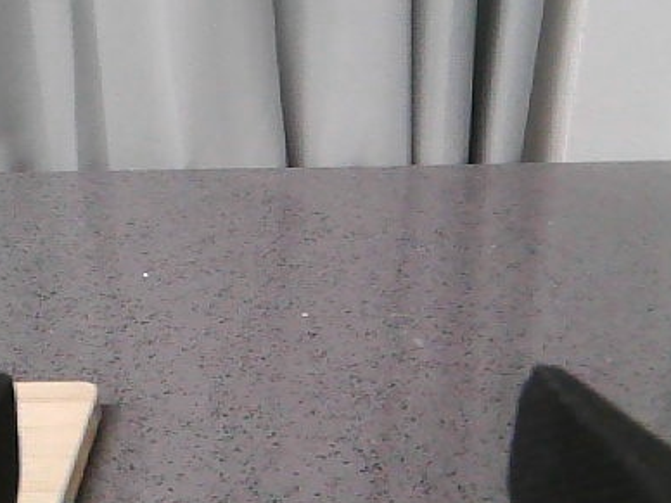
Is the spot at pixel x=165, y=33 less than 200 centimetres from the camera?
yes
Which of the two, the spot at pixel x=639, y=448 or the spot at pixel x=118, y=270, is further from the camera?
the spot at pixel x=118, y=270
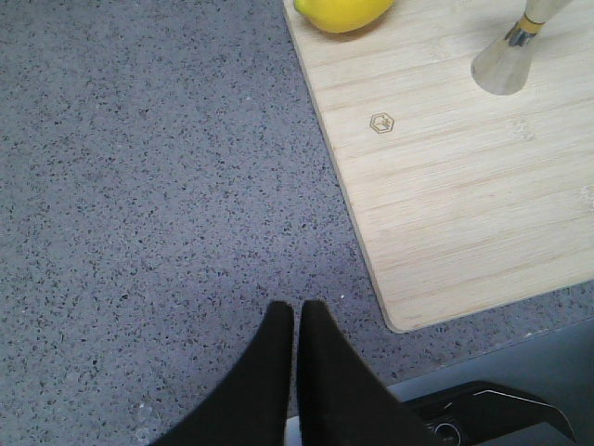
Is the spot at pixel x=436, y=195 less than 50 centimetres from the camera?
yes
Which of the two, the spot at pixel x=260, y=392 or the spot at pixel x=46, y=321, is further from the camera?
the spot at pixel x=46, y=321
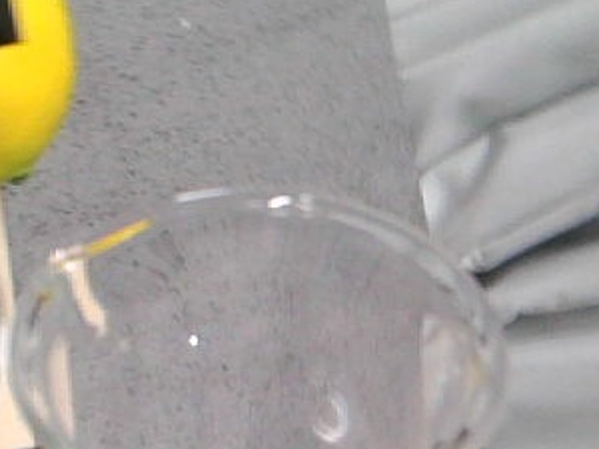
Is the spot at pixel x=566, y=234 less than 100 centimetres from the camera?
yes
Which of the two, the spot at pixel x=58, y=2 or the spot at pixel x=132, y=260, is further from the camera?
the spot at pixel x=58, y=2
